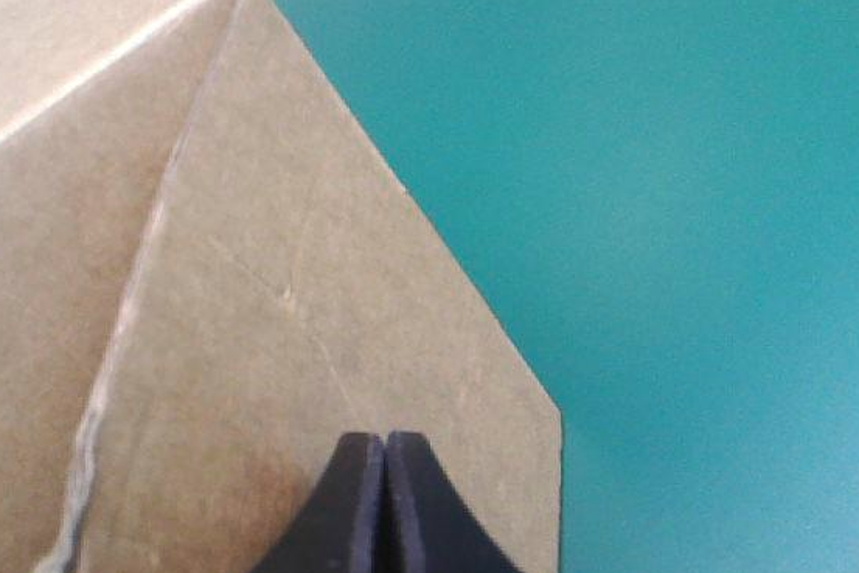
[INFO] the teal-green cover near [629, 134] approach depth from the jaw tips: 0.192 m
[INFO] gripper translation to the box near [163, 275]: left 0.030 m / up 0.038 m / back 0.006 m
[INFO] jaw alignment to the teal-green cover: right 0.095 m / up 0.023 m
